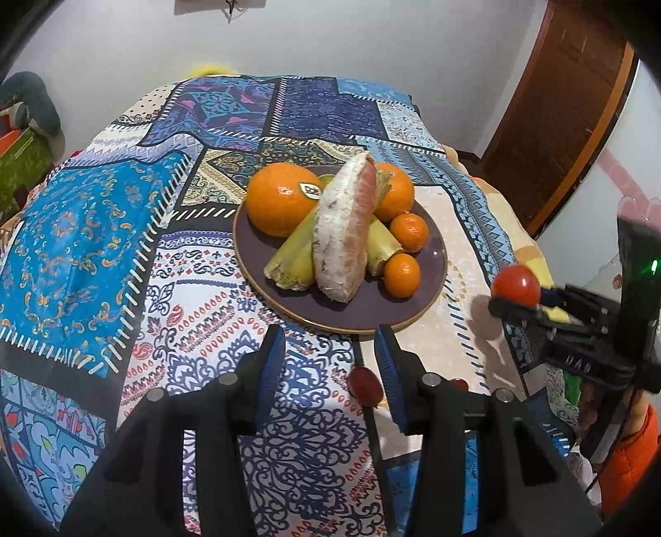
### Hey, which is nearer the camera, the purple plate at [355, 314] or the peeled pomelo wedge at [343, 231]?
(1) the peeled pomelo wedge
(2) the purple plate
(1) the peeled pomelo wedge

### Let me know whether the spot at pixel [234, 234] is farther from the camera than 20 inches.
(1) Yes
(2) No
(2) No

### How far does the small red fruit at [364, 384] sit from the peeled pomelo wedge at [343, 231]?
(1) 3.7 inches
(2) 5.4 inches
(1) 3.7 inches

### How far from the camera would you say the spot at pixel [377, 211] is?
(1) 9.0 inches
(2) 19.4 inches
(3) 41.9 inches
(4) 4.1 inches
(1) 9.0 inches

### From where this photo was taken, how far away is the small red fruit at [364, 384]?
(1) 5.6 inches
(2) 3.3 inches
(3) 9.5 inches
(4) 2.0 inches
(1) 5.6 inches

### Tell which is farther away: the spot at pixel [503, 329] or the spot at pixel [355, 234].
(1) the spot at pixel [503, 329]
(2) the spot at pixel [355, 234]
(1) the spot at pixel [503, 329]

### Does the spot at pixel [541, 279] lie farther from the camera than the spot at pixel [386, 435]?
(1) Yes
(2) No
(1) Yes

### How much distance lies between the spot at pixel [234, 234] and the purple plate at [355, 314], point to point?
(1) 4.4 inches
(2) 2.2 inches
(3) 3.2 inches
(1) 4.4 inches

